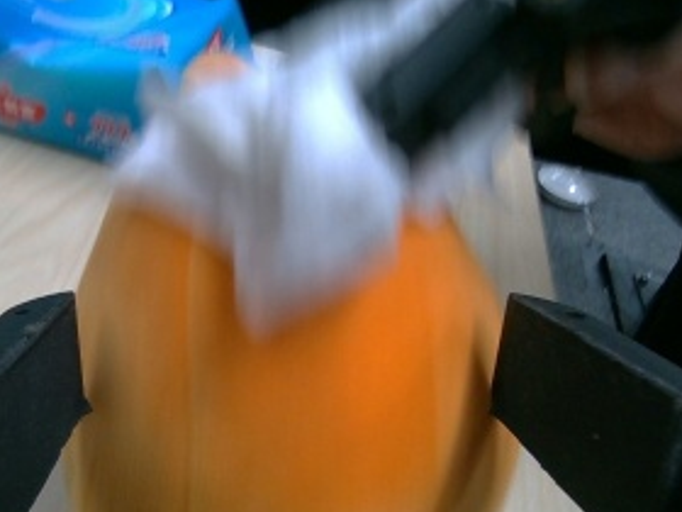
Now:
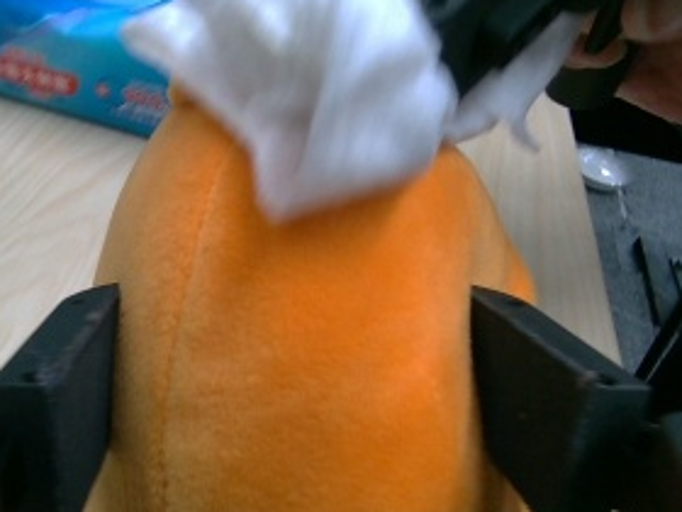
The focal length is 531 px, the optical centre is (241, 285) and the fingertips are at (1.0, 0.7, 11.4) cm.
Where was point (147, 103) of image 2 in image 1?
[113, 132]
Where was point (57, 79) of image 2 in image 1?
[24, 106]
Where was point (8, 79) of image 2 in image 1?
out of view
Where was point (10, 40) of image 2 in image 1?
out of view
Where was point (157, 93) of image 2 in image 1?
[123, 124]
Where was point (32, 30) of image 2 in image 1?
out of view
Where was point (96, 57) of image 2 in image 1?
[63, 86]
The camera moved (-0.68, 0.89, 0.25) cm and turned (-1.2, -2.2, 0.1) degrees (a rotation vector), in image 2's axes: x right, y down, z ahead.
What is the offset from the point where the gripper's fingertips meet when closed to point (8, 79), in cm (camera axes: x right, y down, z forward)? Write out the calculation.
Same point in image 1: out of view, so can't triangulate
Depth by eye: about 28.6 cm
Right of the camera = (x - centre x) * depth / focal length = (8 - 241) * 28.6 / 531 = -12.5 cm
Down from the camera = (y - centre y) * depth / focal length = (79 - 285) * 28.6 / 531 = -11.1 cm
From the fingertips = (right, down, depth) - fingertips = (-12.5, -11.1, 28.6) - (1.0, 0.7, 11.4) = (-13.5, -11.8, 17.2) cm
Would closing now pinch that exact spot? no
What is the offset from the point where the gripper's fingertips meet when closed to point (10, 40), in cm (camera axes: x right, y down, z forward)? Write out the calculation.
Same point in image 1: out of view, so can't triangulate
Depth by eye: about 26.8 cm
Right of the camera = (x - centre x) * depth / focal length = (10 - 241) * 26.8 / 531 = -11.7 cm
Down from the camera = (y - centre y) * depth / focal length = (40 - 285) * 26.8 / 531 = -12.4 cm
From the fingertips = (right, down, depth) - fingertips = (-11.7, -12.4, 26.8) - (1.0, 0.7, 11.4) = (-12.7, -13.1, 15.4) cm
Would closing now pinch that exact spot? no
